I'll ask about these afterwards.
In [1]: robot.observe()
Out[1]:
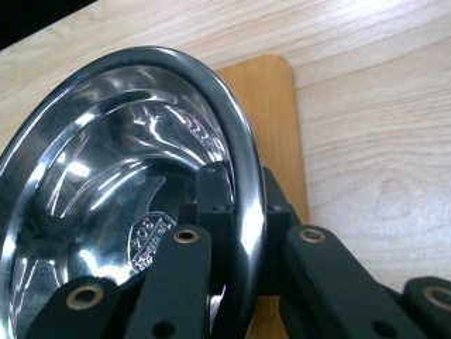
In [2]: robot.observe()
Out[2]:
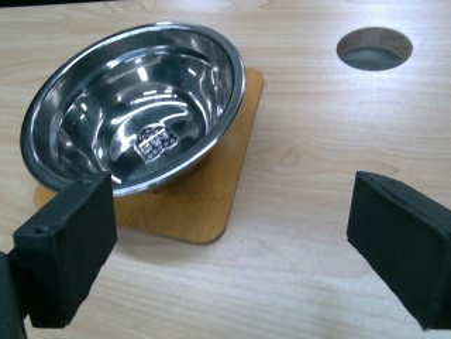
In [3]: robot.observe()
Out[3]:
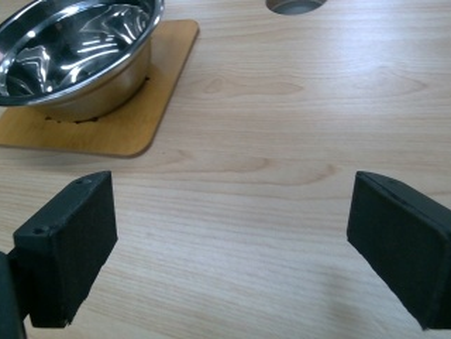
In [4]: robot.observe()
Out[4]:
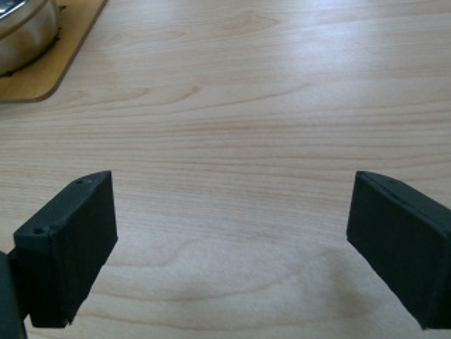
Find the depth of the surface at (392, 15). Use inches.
7.7

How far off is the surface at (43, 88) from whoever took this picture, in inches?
8.3

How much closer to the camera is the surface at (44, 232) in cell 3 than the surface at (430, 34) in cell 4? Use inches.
4.7

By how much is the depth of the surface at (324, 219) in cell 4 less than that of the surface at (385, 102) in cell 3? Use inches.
1.8

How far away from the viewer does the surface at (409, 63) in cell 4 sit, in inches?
6.8

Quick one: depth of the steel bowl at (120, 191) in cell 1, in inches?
6.0

